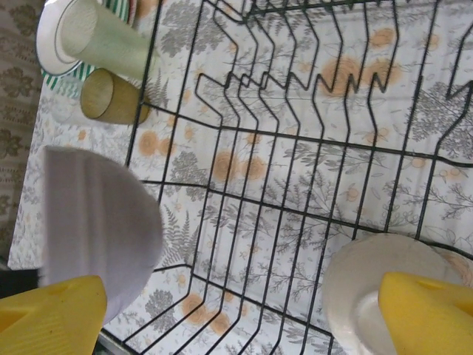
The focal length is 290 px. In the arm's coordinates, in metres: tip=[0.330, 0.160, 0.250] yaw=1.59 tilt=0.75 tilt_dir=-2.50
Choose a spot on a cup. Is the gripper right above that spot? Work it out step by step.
Cup: at (109, 97)
Where the gripper would land: (349, 238)
Offset right in the image ~ -0.279 m
Offset up in the image ~ 0.186 m
Image right, in the arm's axes = (cos(yaw), sin(yaw)) = (cos(1.59), sin(1.59)) = (-0.019, 1.000)
Image up, in the arm's axes = (-sin(yaw), cos(yaw)) = (-1.000, -0.019)
Move = offset right * image right + offset up * image up = -0.279 * (-0.019, 1.000) + 0.186 * (-1.000, -0.019) = (-0.181, -0.283) m
Goal = tip + move = (0.330, 0.160) + (-0.181, -0.283) = (0.149, -0.123) m
Length of the move = sqrt((-0.181)**2 + (-0.283)**2) = 0.336 m
Lined up (within 0.02 m)? 0.336 >= 0.02, so no
